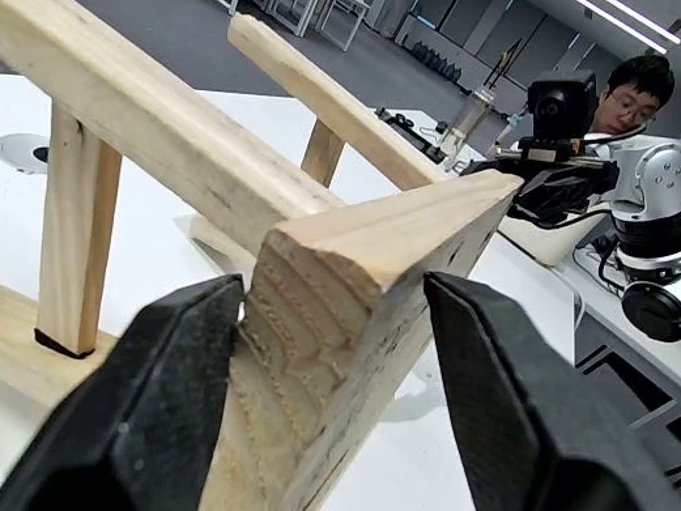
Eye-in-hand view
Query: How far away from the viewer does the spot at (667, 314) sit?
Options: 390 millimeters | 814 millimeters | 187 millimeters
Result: 390 millimeters
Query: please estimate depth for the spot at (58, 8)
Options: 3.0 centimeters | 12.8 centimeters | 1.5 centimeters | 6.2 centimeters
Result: 12.8 centimeters
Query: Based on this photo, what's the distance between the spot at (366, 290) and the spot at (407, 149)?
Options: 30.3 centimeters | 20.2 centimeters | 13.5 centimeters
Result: 20.2 centimeters
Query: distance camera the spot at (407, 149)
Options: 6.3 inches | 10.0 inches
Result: 10.0 inches
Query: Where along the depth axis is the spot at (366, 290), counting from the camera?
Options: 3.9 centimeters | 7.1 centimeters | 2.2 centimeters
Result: 7.1 centimeters
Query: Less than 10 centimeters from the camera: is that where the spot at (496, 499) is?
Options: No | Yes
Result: Yes
